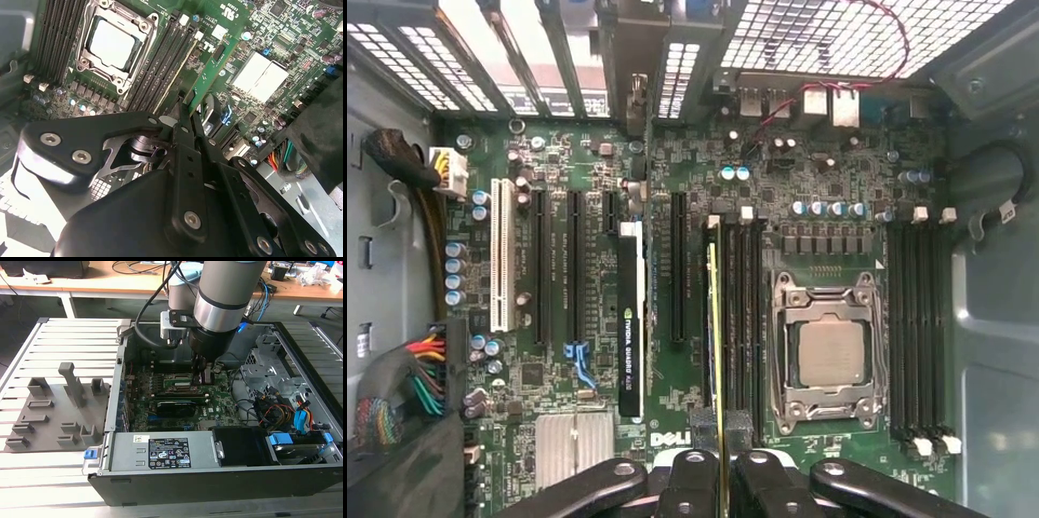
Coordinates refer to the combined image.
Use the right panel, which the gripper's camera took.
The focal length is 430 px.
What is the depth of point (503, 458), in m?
0.25
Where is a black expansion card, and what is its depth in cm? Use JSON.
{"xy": [631, 326], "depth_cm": 19.1}
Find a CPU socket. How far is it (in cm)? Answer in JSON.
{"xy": [828, 357], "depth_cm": 26.8}
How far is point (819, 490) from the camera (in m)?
0.10
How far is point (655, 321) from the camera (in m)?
0.26
